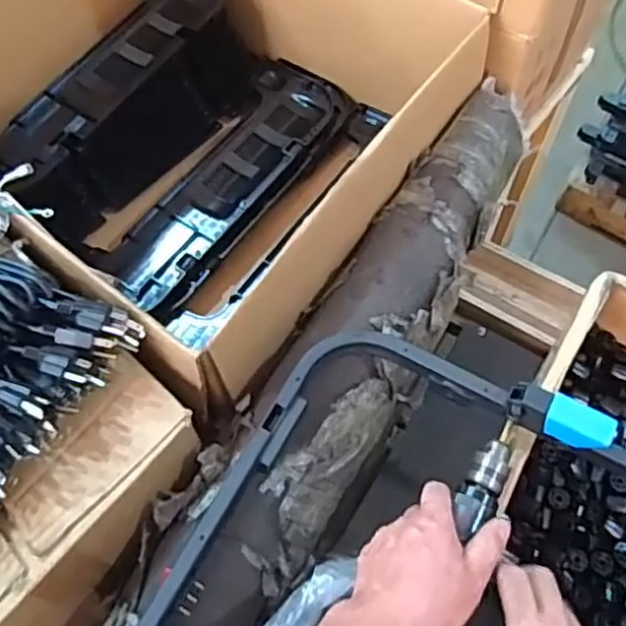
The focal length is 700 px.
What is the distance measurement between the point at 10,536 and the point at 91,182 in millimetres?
502

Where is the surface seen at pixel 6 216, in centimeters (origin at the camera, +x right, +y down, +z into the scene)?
(-31.0, -10.0, 68.3)

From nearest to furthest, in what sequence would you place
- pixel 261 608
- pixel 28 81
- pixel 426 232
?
1. pixel 261 608
2. pixel 426 232
3. pixel 28 81

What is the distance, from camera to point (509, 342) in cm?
91.6

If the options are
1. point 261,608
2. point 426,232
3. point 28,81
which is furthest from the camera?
point 28,81

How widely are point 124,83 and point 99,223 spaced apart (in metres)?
0.204

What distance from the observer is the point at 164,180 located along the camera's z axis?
1.015 m

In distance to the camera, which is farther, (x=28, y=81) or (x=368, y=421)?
(x=28, y=81)

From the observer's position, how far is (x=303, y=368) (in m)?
0.666

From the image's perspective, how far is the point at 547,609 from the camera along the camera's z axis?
0.555 m

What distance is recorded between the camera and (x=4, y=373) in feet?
2.043

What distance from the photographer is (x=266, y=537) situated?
2.137 feet

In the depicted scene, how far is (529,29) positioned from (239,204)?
0.433 metres

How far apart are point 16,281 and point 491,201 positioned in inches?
20.55

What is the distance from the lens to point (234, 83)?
3.494 ft

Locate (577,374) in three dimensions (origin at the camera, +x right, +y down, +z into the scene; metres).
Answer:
(0.300, 0.066, 0.824)

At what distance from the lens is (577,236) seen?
1.737 metres

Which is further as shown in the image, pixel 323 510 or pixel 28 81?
pixel 28 81

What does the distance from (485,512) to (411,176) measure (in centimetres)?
38.5

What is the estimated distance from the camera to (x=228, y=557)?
0.631m

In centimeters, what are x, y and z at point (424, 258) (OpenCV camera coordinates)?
(11.9, -6.3, 75.8)

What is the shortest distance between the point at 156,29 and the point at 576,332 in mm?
694

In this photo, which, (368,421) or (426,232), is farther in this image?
(426,232)
